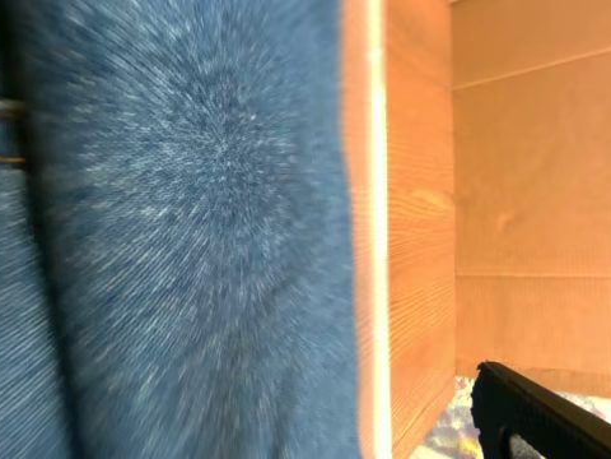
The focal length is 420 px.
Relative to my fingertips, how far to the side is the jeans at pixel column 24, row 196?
Left by 0.124 meters

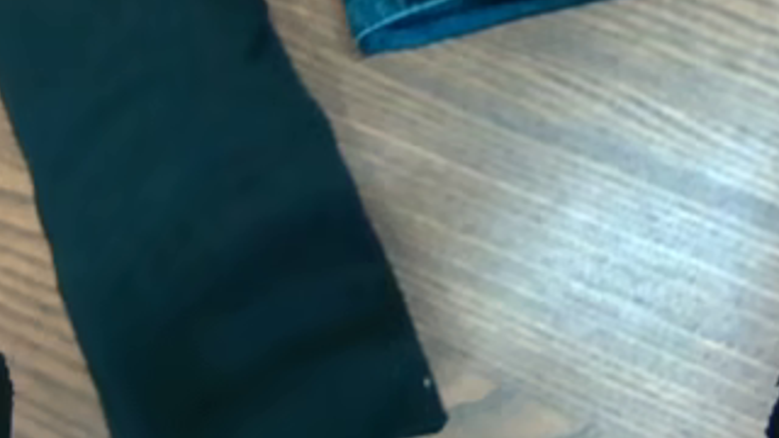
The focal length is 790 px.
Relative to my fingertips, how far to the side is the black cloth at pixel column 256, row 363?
Left by 0.038 meters

